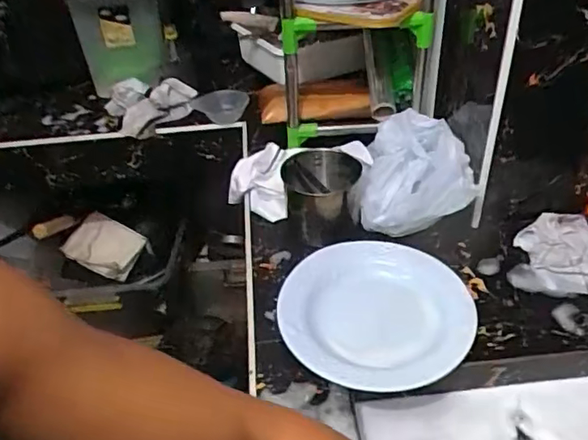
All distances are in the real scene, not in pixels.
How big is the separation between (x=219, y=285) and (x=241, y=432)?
150.6cm

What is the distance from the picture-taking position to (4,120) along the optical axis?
1.26 meters

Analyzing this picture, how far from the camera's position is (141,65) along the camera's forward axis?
1.26m

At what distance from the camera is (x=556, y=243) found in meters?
0.83

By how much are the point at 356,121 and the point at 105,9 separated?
611mm

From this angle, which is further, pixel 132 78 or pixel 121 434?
pixel 132 78

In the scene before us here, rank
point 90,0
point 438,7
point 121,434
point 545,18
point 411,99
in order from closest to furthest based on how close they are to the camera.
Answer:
1. point 121,434
2. point 545,18
3. point 438,7
4. point 411,99
5. point 90,0

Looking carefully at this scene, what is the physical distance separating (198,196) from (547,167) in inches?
29.43

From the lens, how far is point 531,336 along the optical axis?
72.3 cm

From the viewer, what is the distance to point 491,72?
0.87 meters

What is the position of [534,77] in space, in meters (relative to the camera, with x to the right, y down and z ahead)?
(0.329, -0.195, 0.757)

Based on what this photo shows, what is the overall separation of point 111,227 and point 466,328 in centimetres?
113.4

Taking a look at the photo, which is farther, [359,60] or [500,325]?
[359,60]

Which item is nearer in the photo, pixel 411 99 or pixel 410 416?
pixel 410 416

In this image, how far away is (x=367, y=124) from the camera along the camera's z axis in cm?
100.4

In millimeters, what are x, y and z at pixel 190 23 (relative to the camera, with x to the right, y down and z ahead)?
(-230, -440, 1238)

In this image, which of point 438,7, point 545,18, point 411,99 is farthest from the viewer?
point 411,99

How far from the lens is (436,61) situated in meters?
0.94

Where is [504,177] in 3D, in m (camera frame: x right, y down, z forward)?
(0.327, -0.066, 0.863)

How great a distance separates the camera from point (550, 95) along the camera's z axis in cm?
77.7

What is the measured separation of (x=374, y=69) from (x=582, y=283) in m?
0.48

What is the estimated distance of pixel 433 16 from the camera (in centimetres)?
85.3

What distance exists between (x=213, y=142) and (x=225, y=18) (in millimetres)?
258
